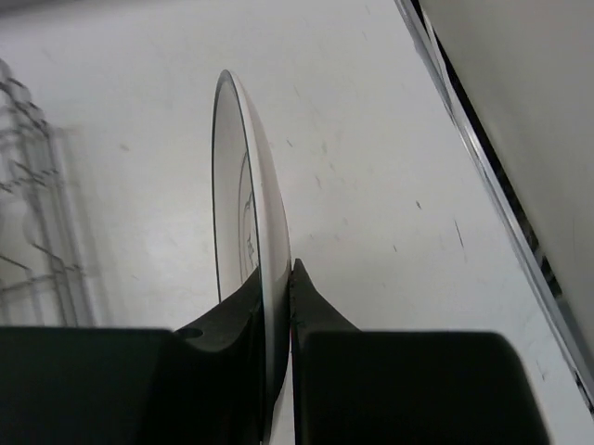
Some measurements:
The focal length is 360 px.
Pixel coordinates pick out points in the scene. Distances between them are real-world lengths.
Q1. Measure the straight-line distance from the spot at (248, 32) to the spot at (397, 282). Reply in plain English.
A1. The distance of the spot at (248, 32) from the spot at (397, 282) is about 363 mm.

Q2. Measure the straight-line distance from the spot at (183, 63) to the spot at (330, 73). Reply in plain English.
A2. The distance of the spot at (183, 63) from the spot at (330, 73) is about 185 mm.

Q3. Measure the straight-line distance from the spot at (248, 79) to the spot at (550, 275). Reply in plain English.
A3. The distance of the spot at (248, 79) from the spot at (550, 275) is about 436 mm.

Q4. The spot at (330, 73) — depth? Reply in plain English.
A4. The image puts the spot at (330, 73) at a depth of 458 mm.

